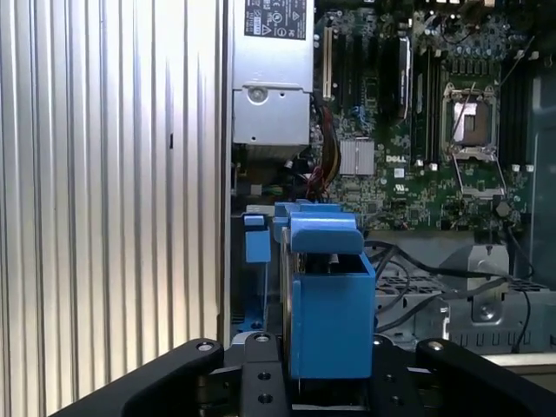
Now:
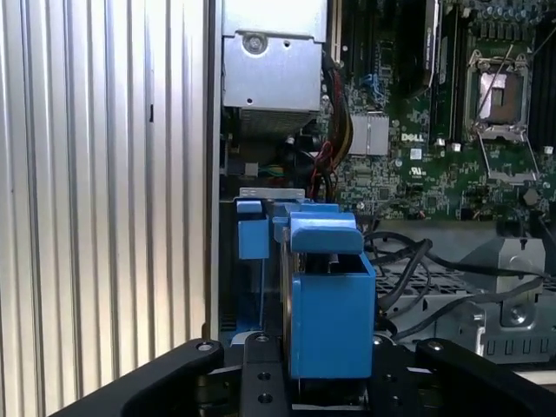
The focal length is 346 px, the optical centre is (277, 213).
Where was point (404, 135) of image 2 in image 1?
[388, 157]
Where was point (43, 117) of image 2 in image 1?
[81, 146]
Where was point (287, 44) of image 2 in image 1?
[282, 94]
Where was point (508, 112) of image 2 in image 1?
[480, 135]
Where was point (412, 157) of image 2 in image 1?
[395, 176]
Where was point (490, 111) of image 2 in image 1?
[463, 135]
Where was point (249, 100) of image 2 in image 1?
[253, 138]
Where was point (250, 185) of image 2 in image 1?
[255, 202]
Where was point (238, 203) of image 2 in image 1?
[245, 218]
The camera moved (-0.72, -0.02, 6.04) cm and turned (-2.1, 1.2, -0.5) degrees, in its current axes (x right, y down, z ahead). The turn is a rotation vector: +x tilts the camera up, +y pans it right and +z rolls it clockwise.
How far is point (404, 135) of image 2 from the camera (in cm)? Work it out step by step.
Match in image 1: (388, 157)
Lens distortion: small
Corrected for the turn = (388, 157) rotated by (2.1, -1.2, 0.5) degrees = (381, 145)
Disparity in x = 381 - 404 = -23 px
Pixels from centre = 381 - 277 = 104 px
Depth = (focal length * move right - pixels from centre * move ahead) / disparity = (346 * (-0.72) - 104 * 6.04) / (-23) = (-249.12 - 628.16) / (-23) = -877.28 / (-23) = 38.1 cm
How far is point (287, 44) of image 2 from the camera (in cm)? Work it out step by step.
Match in image 1: (282, 94)
Lens distortion: small
Corrected for the turn = (282, 94) rotated by (2.1, -1.2, 0.5) degrees = (276, 80)
Disparity in y = 80 - 44 = 36 px
Pixels from centre = 80 - 213 = -133 px
Depth = (focal length * move down - pixels from centre * move ahead) / disparity = (346 * (-0.02) - (-133) * 6.04) / 36 = (-6.92 - (-803.32)) / 36 = 796.4 / 36 = 22.1 cm
